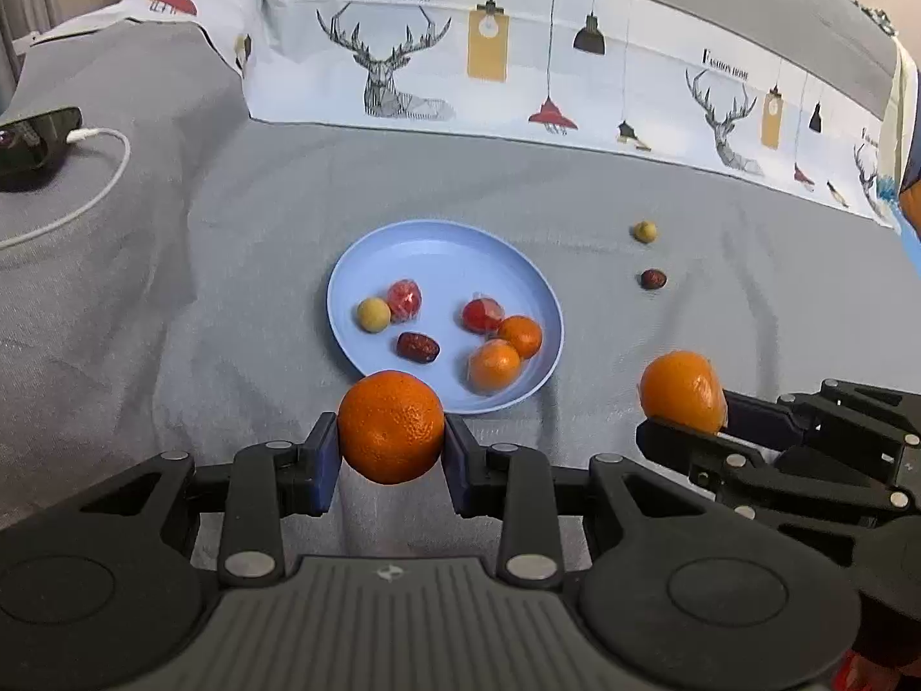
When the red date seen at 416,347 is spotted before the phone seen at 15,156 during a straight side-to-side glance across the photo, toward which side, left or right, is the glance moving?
left
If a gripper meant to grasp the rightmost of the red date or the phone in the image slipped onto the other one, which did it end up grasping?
the phone
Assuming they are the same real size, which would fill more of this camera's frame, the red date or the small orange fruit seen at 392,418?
the small orange fruit
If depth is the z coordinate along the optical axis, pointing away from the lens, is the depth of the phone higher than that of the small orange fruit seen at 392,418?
yes
